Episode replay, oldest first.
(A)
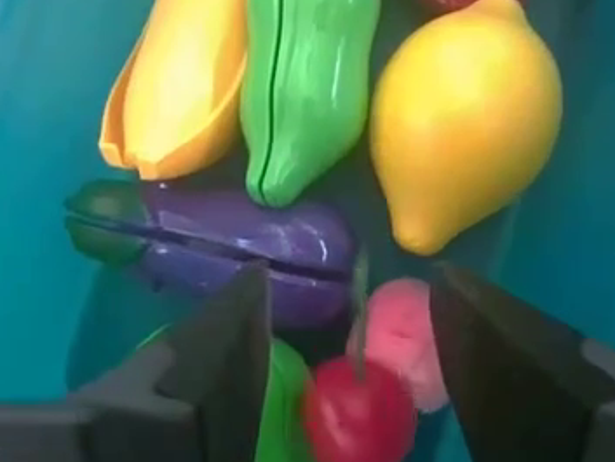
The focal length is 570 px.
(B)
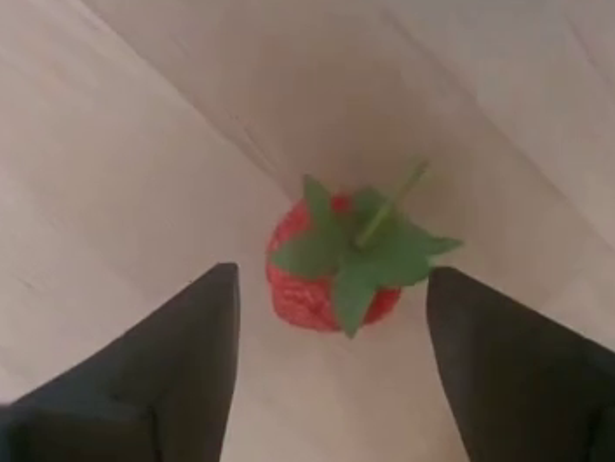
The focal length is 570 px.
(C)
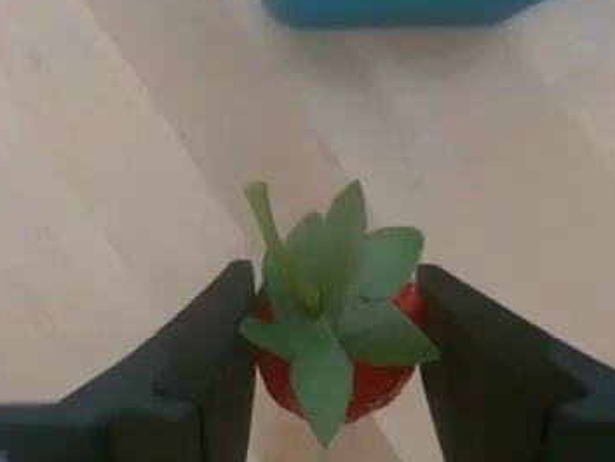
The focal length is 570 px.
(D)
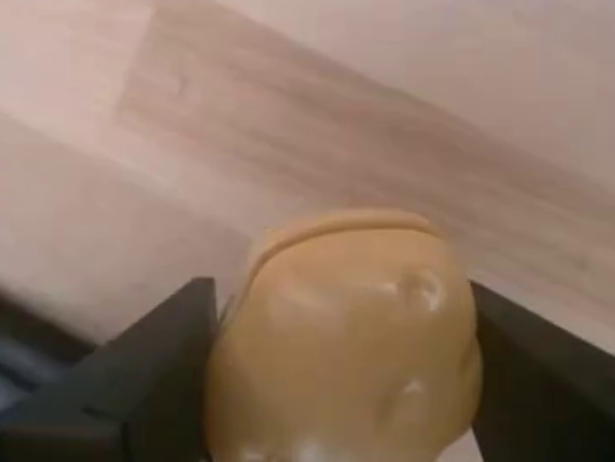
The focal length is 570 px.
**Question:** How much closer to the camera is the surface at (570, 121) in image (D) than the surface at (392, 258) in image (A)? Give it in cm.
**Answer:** 3.0 centimetres

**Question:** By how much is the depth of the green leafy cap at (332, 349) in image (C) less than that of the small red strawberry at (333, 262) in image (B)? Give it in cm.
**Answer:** 4.4 centimetres

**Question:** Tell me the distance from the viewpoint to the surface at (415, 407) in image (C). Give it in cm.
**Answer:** 24.1 centimetres

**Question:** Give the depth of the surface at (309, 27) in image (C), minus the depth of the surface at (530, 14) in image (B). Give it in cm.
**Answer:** 10.1 centimetres

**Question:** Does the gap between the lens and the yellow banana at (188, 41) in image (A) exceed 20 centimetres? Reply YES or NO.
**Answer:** NO

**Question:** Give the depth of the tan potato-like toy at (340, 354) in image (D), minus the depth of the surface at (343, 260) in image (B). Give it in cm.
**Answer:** -5.5 centimetres

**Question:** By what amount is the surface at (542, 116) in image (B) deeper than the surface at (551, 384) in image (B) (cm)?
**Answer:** 6.7 centimetres

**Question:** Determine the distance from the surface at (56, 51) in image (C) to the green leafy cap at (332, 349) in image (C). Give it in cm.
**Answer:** 20.6 centimetres

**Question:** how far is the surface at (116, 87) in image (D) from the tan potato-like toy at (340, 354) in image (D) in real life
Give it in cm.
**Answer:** 9.6 centimetres

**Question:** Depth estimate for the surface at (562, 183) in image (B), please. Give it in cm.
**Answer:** 14.4 centimetres

